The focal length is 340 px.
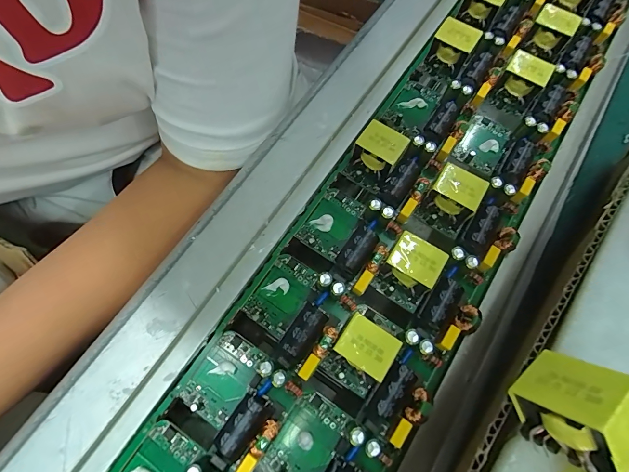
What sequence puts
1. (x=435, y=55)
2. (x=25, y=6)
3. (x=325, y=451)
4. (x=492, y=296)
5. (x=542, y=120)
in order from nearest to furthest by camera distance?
(x=25, y=6) < (x=325, y=451) < (x=492, y=296) < (x=542, y=120) < (x=435, y=55)

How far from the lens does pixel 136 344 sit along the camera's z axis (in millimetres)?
181

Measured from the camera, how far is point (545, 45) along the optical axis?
0.253m

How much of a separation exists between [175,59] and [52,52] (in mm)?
52

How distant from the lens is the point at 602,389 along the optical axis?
10.3 centimetres

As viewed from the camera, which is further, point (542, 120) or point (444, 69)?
point (444, 69)

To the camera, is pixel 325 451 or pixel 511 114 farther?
pixel 511 114

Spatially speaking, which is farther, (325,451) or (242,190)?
(242,190)

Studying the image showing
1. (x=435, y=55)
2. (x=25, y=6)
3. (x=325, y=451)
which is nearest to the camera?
(x=25, y=6)

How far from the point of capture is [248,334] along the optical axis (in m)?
0.196

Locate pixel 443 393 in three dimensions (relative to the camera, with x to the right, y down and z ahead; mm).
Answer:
(68, 83, 180)

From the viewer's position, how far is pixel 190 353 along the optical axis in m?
0.187

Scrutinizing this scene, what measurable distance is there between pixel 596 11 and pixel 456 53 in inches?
4.85

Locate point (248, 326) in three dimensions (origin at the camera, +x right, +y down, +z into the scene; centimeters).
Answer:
(-3.8, 5.3, 19.8)

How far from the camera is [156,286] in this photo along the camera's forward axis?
0.631 ft

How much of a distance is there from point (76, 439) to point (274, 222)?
149 mm

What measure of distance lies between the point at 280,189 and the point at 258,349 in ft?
0.318

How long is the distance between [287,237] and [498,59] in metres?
0.209

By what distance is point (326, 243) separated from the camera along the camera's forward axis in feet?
0.705

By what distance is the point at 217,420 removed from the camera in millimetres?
180

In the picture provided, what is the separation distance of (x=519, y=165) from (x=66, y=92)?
25.7 centimetres

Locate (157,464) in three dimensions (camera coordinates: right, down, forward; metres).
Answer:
(-0.080, 0.116, 0.173)

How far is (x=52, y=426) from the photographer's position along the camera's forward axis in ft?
0.551
